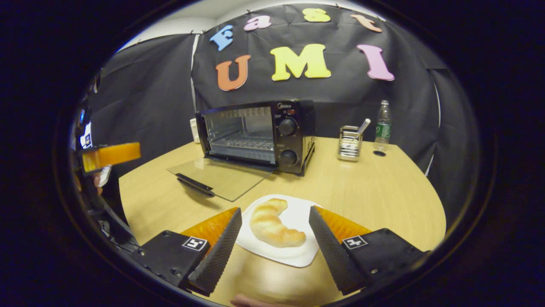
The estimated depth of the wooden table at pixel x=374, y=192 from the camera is 22.7 centimeters.
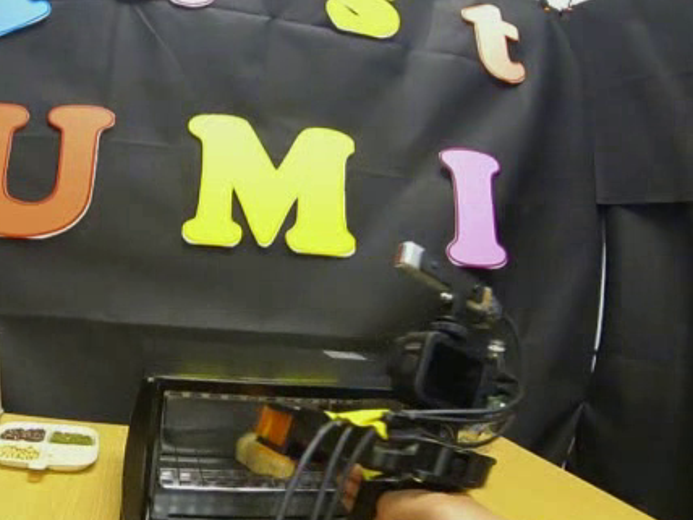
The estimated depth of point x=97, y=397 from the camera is 76.2 centimeters.
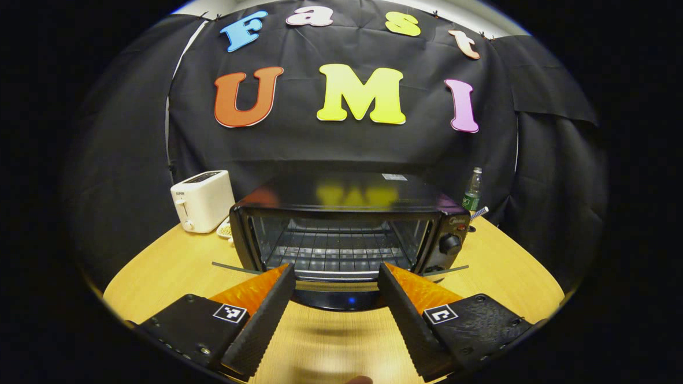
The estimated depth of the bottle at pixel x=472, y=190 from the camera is 46.7 centimeters.
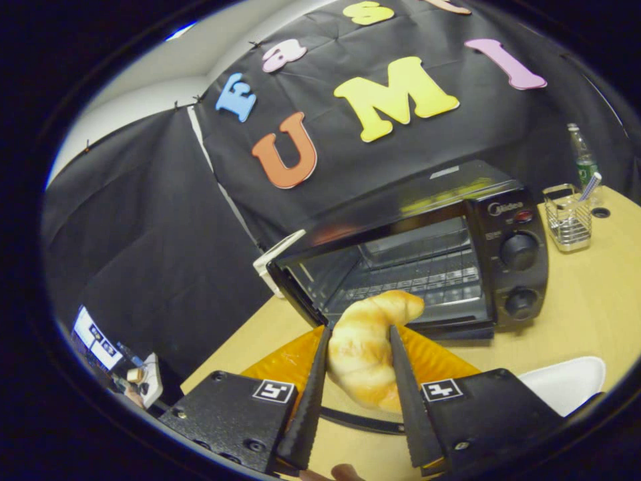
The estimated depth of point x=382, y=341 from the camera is 11.3 centimeters.
